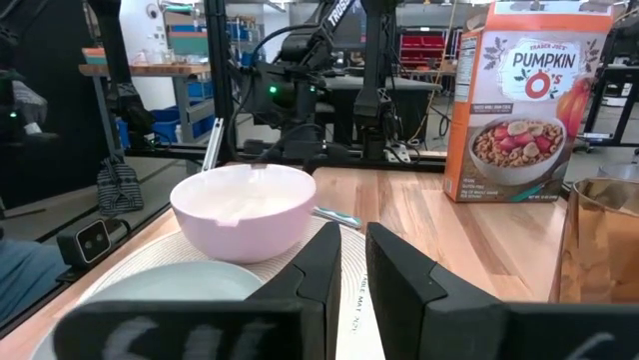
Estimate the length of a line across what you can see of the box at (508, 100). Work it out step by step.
True size ≈ 21.6 cm
Opposite edges: (455, 94), (584, 109)
Size in pixels = √((584 − 455)² + (109 − 94)²) = 130 px
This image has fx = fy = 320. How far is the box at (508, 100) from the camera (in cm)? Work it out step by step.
Distance from the camera = focal length × true size ÷ size in pixels = 320 × 21.6 ÷ 130 = 53.2 cm
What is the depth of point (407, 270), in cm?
7.1
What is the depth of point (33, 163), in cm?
259.3
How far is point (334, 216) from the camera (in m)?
0.557
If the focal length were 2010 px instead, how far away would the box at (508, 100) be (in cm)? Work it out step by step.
Distance from the camera = focal length × true size ÷ size in pixels = 2010 × 21.6 ÷ 130 = 334.0 cm
